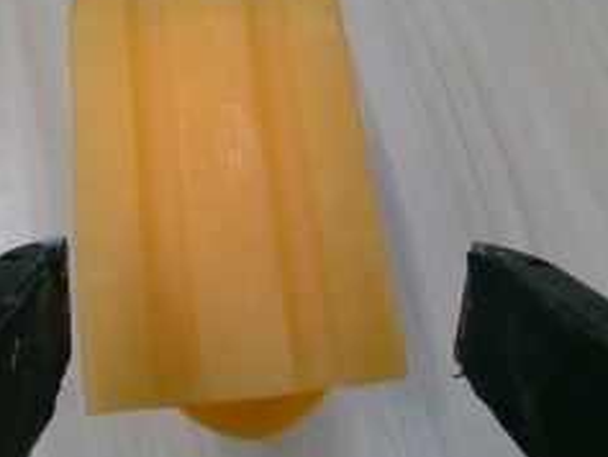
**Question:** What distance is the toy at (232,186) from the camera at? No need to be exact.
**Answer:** It's 5 inches away.

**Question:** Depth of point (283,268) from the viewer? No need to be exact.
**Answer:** It's about 5 inches away.

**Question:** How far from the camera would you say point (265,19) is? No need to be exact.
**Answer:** I'd say 6 inches.

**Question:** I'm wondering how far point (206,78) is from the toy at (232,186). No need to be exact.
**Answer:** Around 1 inch.

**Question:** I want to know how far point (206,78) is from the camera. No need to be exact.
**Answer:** The camera is 5 inches from point (206,78).

